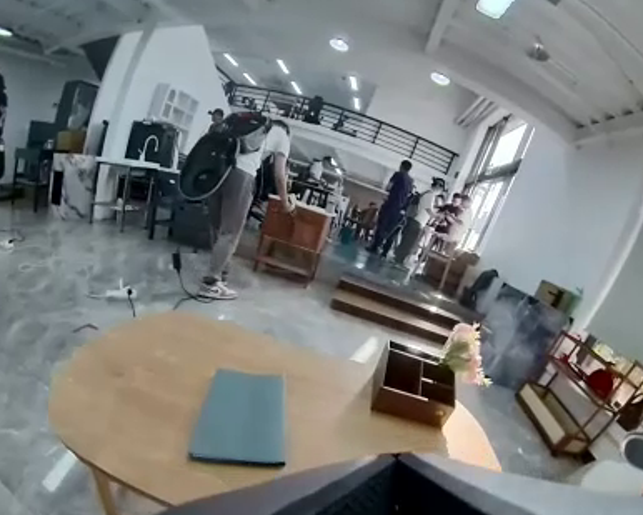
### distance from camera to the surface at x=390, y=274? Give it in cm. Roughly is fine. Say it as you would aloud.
Three hundred fifteen centimetres.

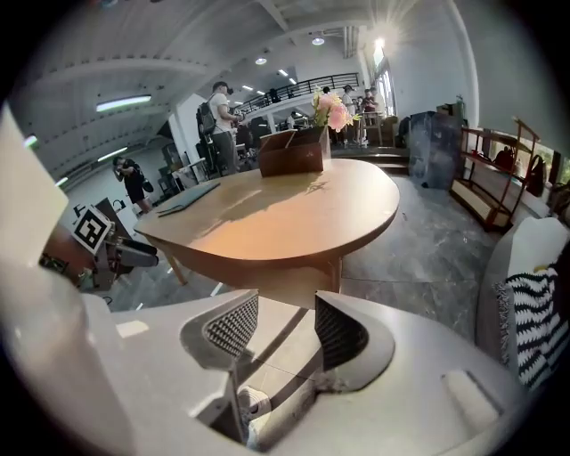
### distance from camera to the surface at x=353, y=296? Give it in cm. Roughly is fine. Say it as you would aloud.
Forty-six centimetres.

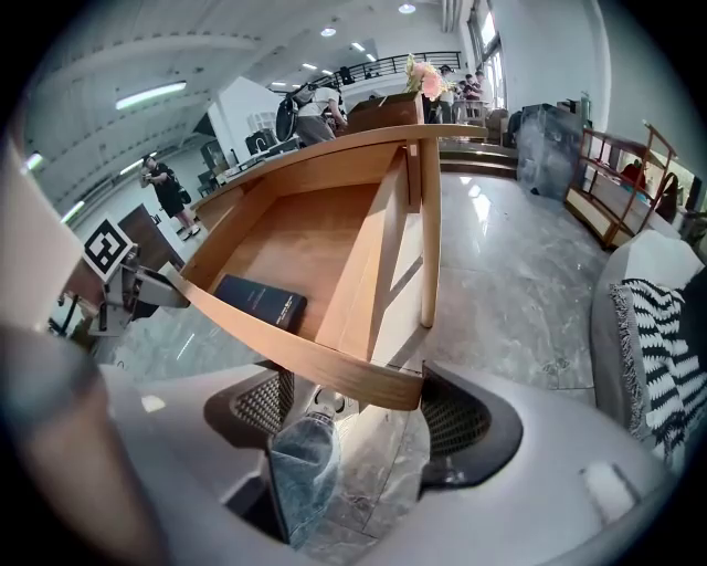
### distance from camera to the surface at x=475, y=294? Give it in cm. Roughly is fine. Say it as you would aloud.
Forty-seven centimetres.

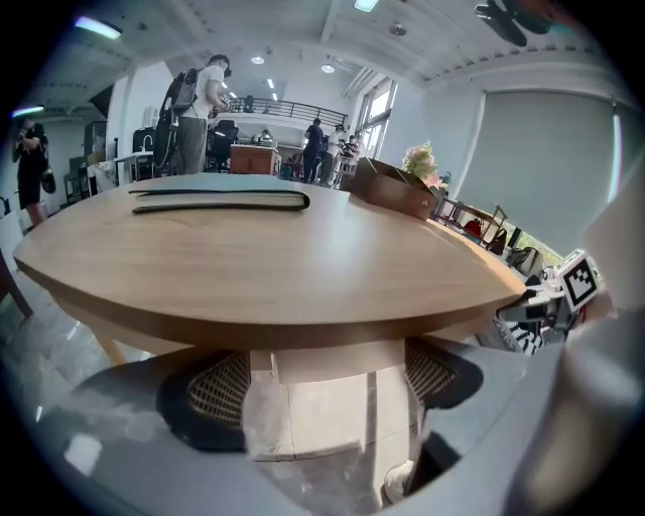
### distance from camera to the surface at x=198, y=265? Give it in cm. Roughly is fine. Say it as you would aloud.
Four centimetres.

